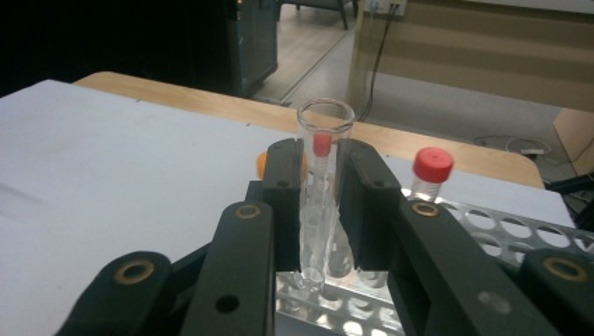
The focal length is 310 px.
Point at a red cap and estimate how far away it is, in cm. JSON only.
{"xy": [433, 160], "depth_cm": 17.5}
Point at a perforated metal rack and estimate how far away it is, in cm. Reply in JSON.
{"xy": [352, 310], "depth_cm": 19.1}
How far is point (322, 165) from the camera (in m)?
0.085
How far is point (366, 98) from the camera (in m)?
1.585
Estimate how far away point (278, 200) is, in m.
0.079
